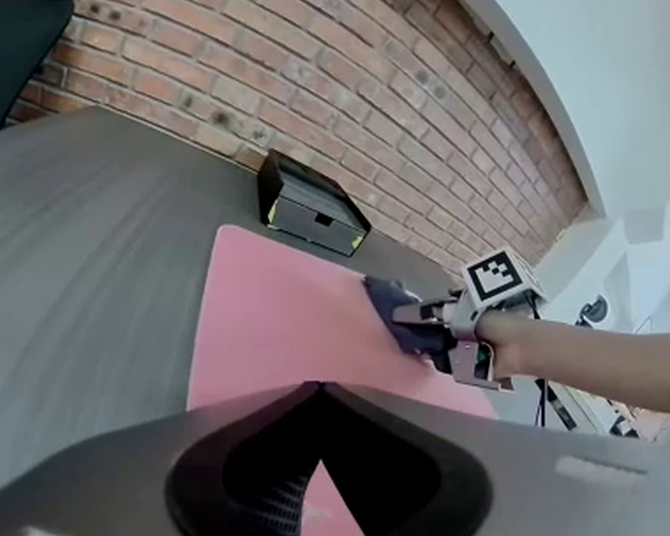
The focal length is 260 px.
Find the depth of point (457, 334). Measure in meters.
About 0.296 m
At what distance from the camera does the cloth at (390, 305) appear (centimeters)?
About 40.9 cm
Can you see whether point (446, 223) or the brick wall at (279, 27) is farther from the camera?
Point (446, 223)
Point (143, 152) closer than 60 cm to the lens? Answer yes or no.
Yes
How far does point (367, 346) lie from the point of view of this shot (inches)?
About 13.1 in
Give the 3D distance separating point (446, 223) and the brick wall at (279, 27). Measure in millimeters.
About 777 mm
